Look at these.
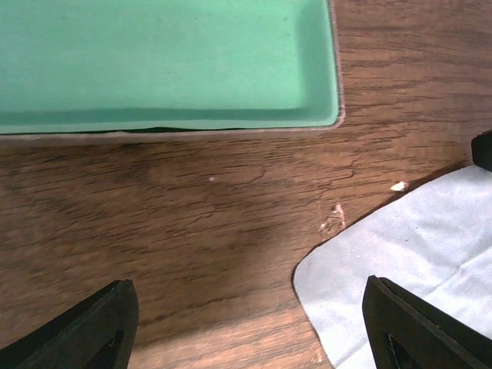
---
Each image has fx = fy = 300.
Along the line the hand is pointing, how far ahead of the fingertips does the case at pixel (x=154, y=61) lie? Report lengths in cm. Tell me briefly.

Around 5.6 cm forward.

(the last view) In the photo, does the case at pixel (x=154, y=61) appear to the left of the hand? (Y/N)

Y

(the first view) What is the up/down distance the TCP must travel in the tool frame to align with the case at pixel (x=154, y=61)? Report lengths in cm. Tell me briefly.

About 6.7 cm up.

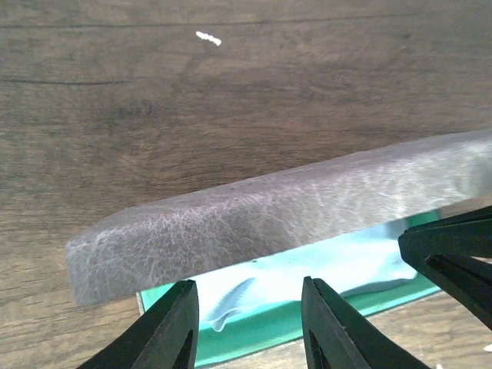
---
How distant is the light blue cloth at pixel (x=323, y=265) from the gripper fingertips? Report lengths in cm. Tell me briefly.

My estimate: 7.8 cm.

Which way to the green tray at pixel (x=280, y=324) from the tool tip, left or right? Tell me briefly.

Right, as far as I can tell.

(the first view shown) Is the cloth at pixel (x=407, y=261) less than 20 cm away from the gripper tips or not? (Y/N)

Y

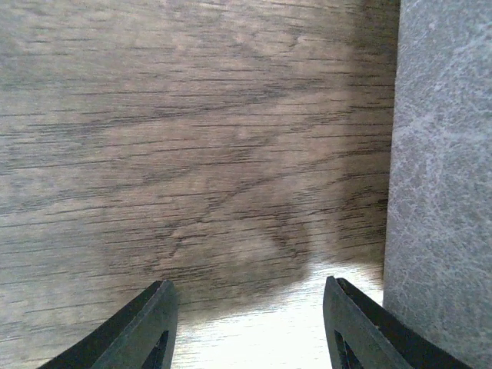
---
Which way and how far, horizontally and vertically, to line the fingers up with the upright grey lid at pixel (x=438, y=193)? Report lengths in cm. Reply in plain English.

Needs 4.1 cm to the right and 4.2 cm up to point at the upright grey lid at pixel (x=438, y=193).

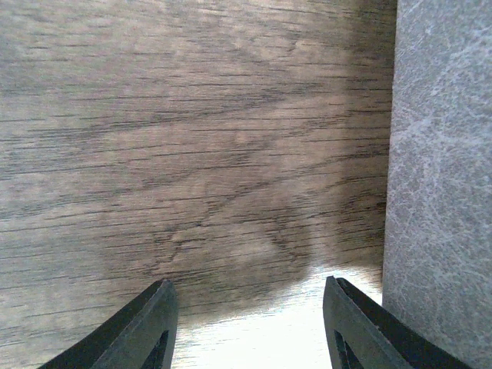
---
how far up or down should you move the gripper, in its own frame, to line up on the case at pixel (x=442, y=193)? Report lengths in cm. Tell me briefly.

4.3 cm up.

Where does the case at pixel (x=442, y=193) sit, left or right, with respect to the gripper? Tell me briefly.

Looks like right.

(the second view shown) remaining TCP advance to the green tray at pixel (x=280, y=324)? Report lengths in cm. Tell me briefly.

3.7 cm more.

